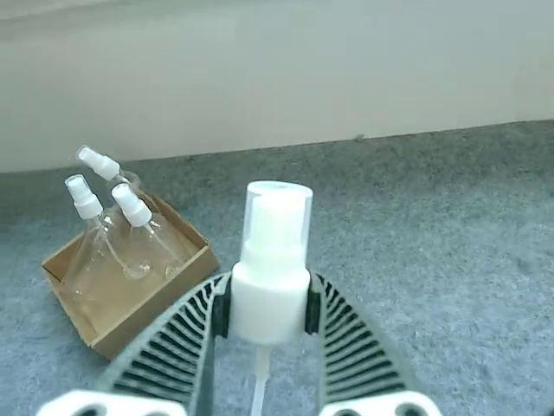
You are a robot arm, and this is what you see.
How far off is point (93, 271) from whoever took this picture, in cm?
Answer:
49.0 cm, roughly.
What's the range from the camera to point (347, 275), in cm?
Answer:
I'd estimate 42.6 cm.
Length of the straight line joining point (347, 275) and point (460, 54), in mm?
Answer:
Looks like 288 mm.
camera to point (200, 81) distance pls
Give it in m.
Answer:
Roughly 0.514 m from the viewpoint.
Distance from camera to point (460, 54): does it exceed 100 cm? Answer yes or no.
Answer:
no
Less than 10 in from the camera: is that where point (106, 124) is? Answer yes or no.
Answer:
no
